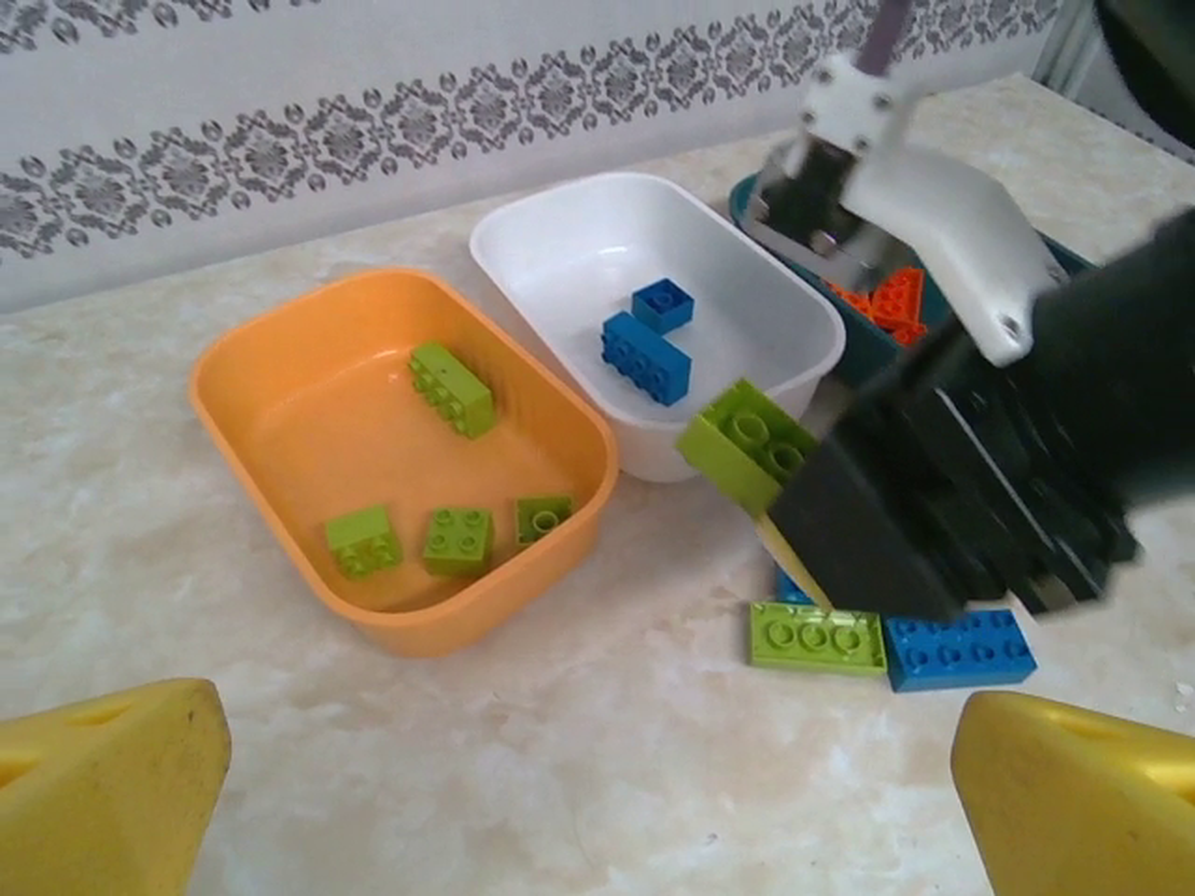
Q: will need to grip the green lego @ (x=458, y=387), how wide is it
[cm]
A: Close to 3.2 centimeters.
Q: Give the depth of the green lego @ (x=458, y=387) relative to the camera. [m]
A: The camera is 0.444 meters from the green lego @ (x=458, y=387).
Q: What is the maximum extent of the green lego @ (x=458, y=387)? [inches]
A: around 2.8 inches
